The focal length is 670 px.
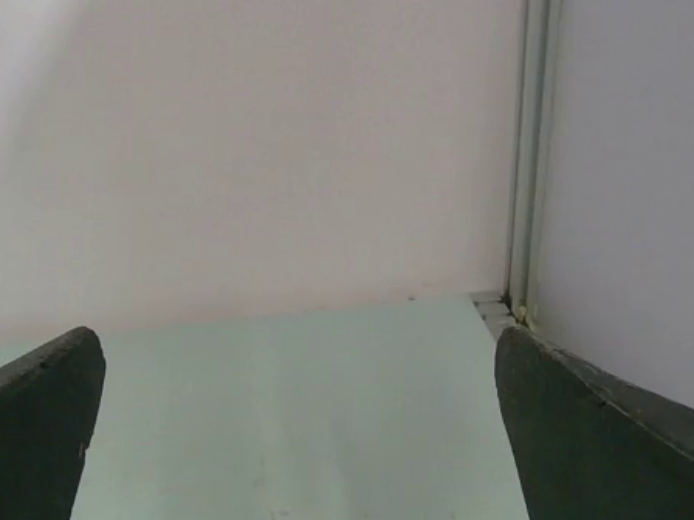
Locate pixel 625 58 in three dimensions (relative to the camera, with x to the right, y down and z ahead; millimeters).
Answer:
(227, -167, 566)

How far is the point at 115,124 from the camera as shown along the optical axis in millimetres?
683

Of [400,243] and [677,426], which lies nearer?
[677,426]

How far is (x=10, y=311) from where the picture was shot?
758 millimetres

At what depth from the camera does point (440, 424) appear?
0.604 meters

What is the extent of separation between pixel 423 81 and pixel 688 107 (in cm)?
29.0

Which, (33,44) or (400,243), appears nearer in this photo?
(33,44)

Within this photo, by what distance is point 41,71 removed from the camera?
25.53 inches

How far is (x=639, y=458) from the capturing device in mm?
88

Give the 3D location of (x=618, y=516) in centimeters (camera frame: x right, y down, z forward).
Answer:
(3.7, 3.5, 9.4)

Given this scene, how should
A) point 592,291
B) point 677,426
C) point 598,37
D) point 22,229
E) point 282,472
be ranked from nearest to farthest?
point 677,426, point 282,472, point 598,37, point 592,291, point 22,229

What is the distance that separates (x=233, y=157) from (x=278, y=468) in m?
0.334

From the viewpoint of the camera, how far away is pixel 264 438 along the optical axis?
0.594 m

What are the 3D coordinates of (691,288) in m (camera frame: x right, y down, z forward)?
(0.251, 0.021, 0.507)

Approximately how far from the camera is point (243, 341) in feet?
2.394

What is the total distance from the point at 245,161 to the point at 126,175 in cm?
13.0

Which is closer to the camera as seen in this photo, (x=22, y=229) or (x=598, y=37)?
(x=598, y=37)

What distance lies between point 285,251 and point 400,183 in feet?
0.502

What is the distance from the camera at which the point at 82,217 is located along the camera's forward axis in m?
0.721

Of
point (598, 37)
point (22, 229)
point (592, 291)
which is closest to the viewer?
point (598, 37)

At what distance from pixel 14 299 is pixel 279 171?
1.135 feet

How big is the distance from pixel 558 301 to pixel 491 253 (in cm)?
11.4

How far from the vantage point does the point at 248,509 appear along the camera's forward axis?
524 millimetres
